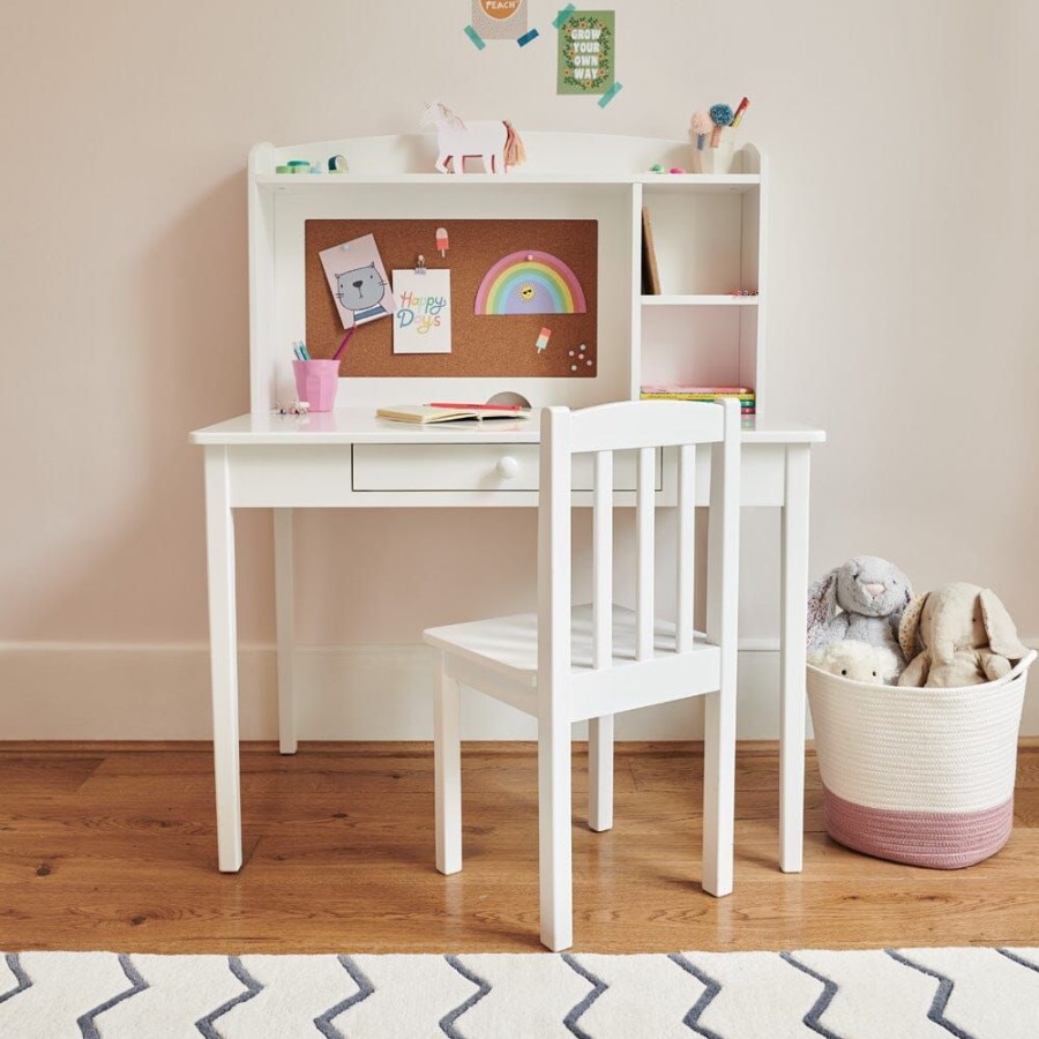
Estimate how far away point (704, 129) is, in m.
2.423
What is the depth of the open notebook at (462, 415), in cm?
216.8
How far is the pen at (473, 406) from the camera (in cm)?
234.4
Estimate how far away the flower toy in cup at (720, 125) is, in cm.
241.2
